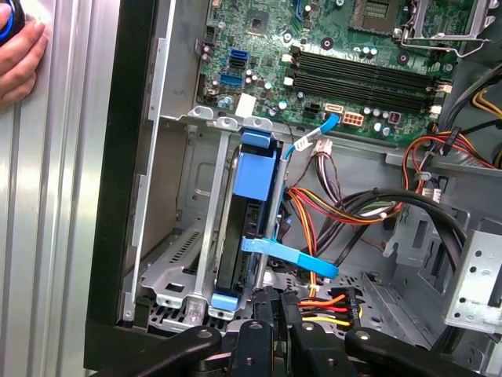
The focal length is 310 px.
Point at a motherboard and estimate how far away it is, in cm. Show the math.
Pixel: (309, 60)
Edges: (204, 37), (450, 80)
Span in the image = sqrt((450 - 204)^2 + (80 - 37)^2) = 250 px
Physical span: about 24.0 cm
Depth = focal length * physical span / span in the image = 310 * 24.0 / 250 = 29.8 cm
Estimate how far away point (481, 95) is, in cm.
27.7
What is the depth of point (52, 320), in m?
0.393
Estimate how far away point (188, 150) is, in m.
0.344
